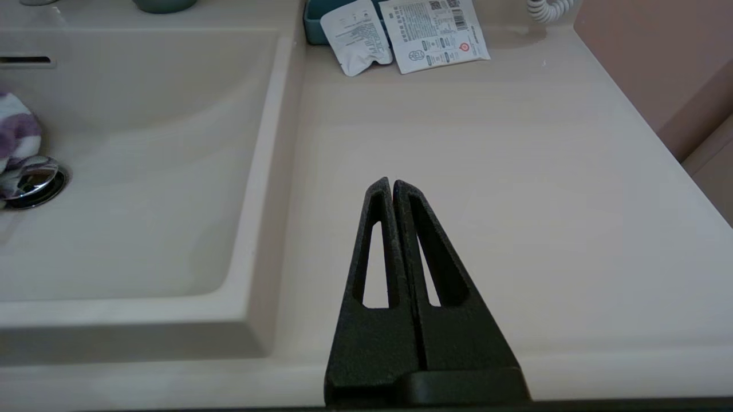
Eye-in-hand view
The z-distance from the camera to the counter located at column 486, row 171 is 344 millimeters.
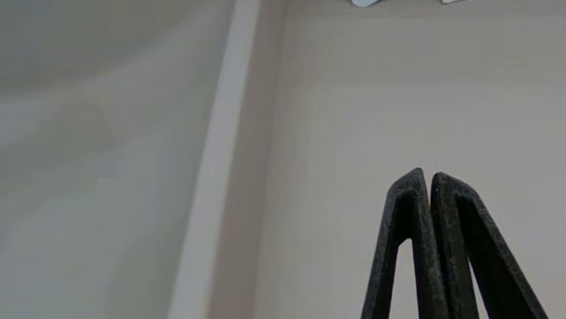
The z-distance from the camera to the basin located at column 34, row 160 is 450 millimeters.
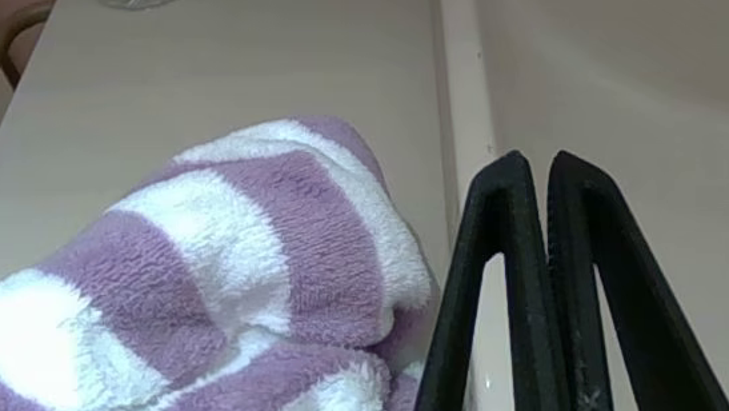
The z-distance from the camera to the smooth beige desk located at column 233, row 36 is 516 millimeters.
